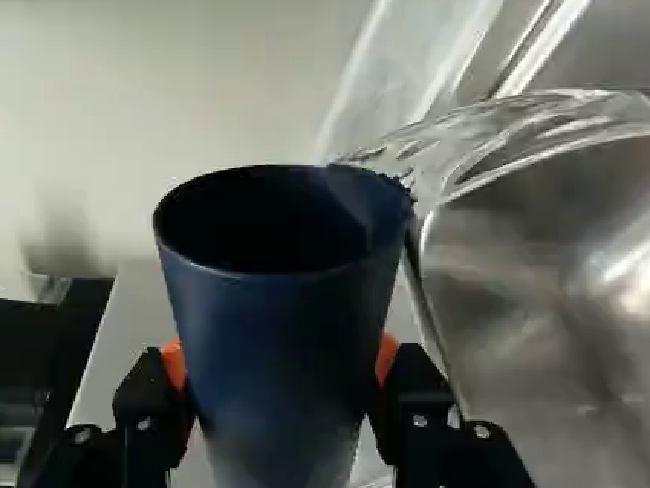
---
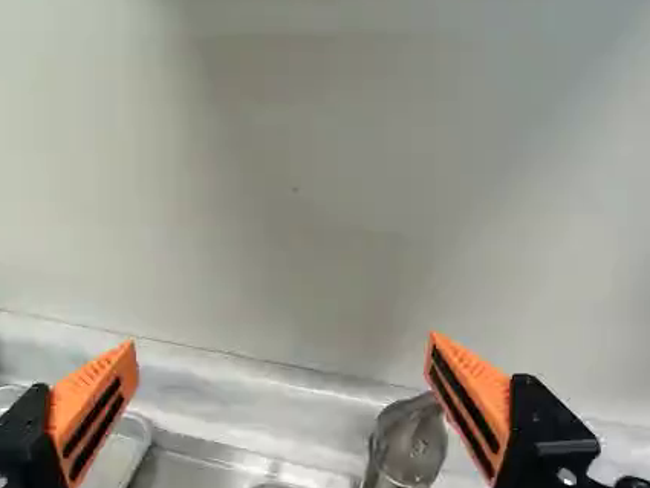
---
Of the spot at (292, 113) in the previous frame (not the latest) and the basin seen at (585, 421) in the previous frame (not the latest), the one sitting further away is the spot at (292, 113) in the previous frame (not the latest).
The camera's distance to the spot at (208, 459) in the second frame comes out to 38.3 cm.
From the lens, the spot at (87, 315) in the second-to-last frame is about 46.1 cm away.
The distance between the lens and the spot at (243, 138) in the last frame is 26.0 cm.
